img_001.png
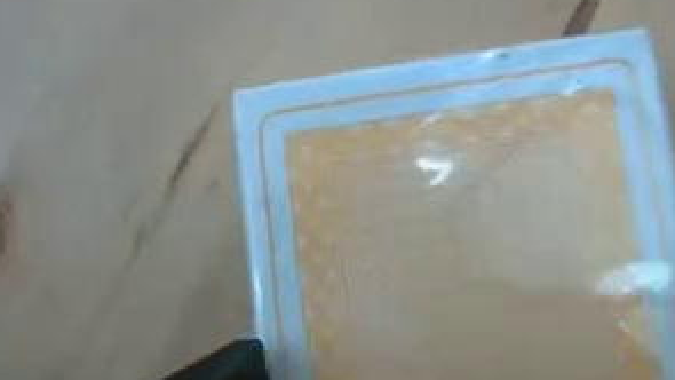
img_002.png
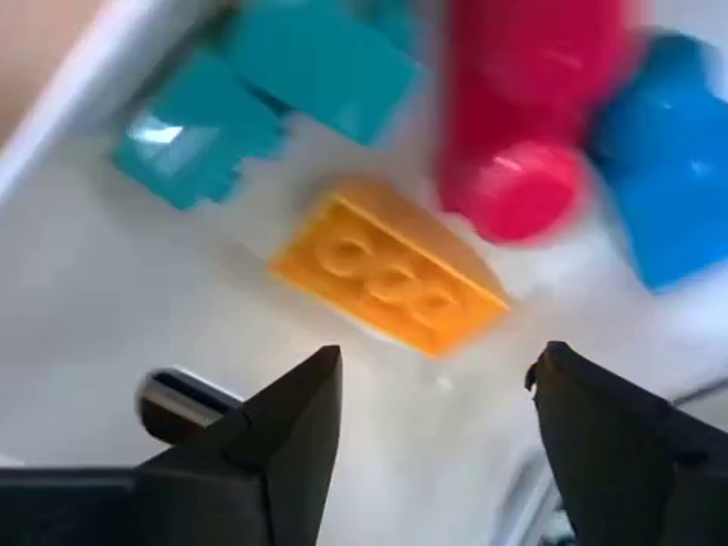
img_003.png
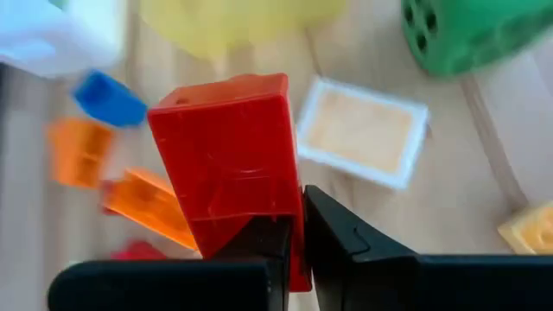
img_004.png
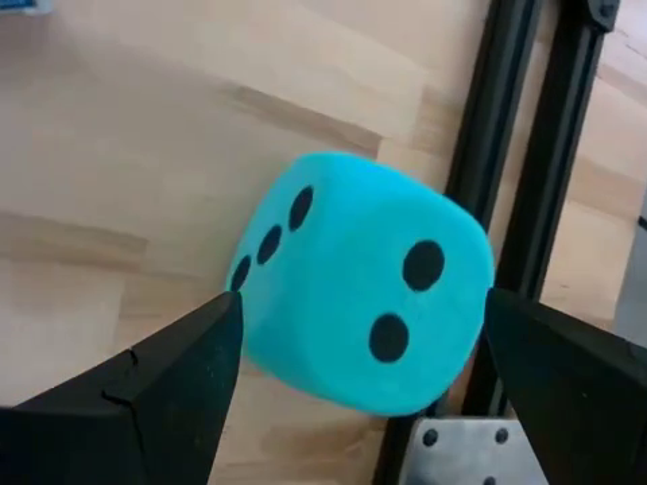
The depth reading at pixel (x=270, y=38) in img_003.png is 0.279 meters.
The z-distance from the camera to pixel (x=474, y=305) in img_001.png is 0.108 meters.
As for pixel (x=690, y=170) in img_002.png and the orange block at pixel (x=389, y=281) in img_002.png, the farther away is the orange block at pixel (x=389, y=281) in img_002.png.
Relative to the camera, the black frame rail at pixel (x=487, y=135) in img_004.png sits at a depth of 0.239 meters.
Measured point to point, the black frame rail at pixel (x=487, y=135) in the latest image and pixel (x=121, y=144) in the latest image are 0.183 meters apart.
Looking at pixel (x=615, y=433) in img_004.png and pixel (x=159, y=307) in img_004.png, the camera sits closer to pixel (x=615, y=433) in img_004.png.
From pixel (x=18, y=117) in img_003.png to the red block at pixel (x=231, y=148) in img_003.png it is 0.398 meters.
